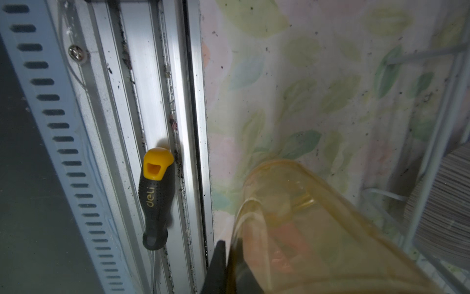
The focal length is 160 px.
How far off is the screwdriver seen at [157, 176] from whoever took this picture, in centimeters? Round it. about 13cm
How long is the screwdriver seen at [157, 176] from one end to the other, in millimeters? about 98mm
